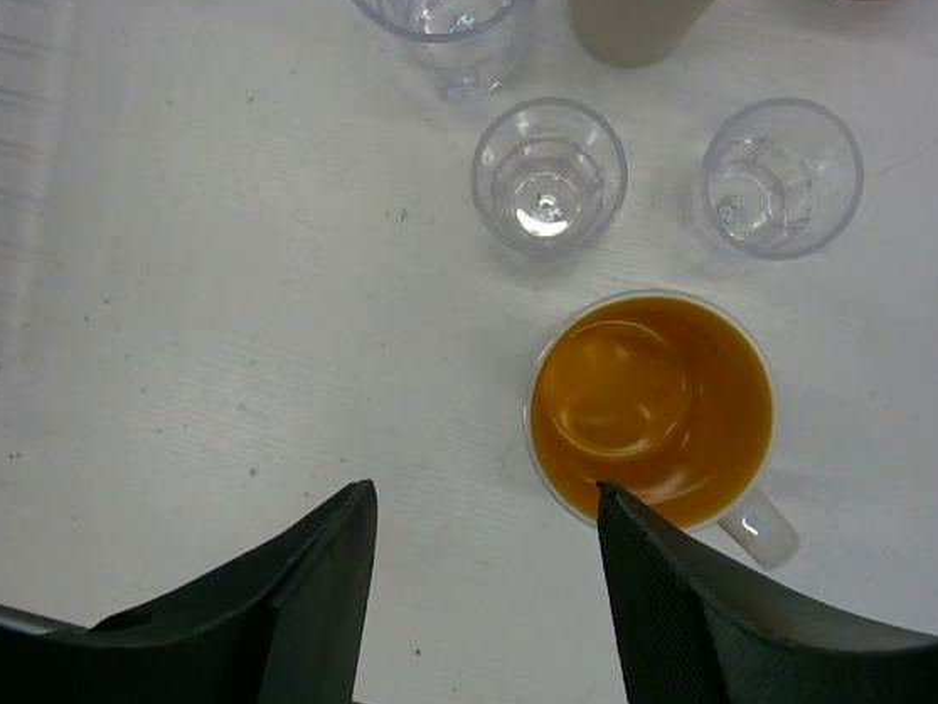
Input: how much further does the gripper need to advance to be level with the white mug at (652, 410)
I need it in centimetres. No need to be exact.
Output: 12 centimetres.
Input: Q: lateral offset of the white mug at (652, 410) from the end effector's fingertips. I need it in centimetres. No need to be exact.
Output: Right by 8 centimetres.
